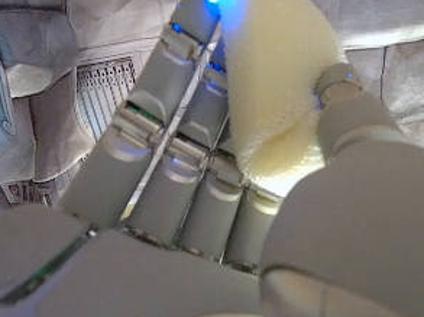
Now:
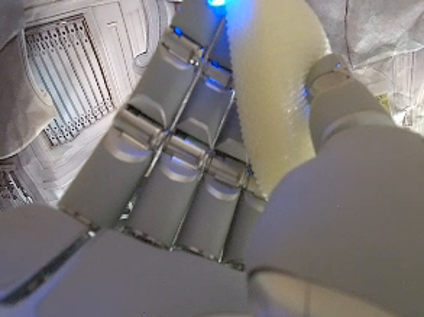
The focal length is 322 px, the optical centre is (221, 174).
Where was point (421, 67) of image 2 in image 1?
out of view
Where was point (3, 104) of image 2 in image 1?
[49, 133]
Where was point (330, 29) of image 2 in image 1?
[365, 87]
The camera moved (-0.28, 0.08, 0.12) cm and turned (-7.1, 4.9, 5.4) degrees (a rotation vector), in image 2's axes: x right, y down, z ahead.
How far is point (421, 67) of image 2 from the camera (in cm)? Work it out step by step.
Same point in image 1: out of view, so can't triangulate
Estimated depth ≈ 71.1 cm
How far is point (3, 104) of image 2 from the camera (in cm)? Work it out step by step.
Same point in image 1: (49, 133)
Lens distortion: small, but non-square pixels can throw off triangulation
Estimated depth ≈ 58.2 cm
